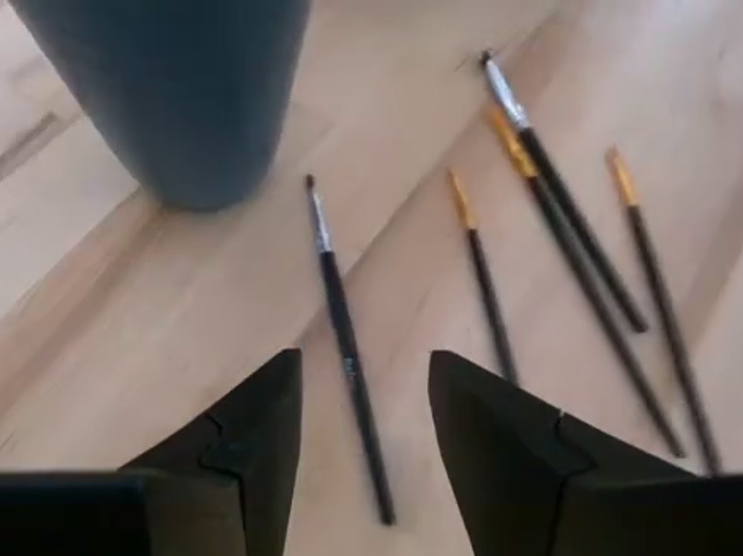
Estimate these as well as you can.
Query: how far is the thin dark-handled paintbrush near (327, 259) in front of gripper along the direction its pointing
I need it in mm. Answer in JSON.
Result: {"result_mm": 106}
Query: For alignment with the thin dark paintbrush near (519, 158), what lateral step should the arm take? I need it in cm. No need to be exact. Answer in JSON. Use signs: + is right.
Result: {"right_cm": 8}
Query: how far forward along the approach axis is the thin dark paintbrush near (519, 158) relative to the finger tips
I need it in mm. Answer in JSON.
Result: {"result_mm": 148}
